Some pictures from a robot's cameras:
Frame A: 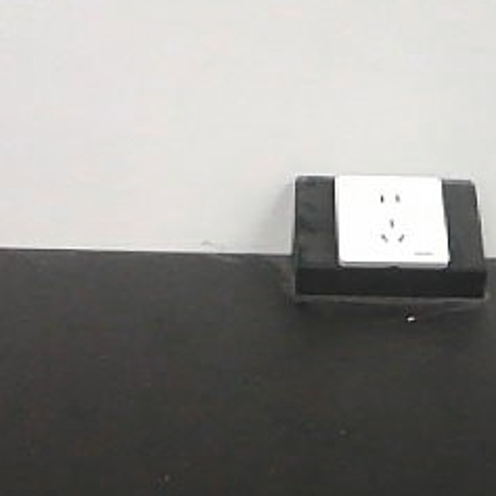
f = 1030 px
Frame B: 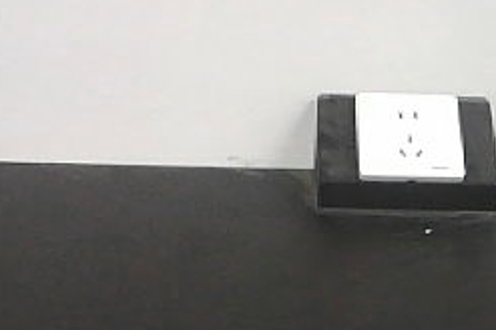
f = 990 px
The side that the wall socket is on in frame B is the right.
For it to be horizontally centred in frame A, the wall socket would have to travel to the left.
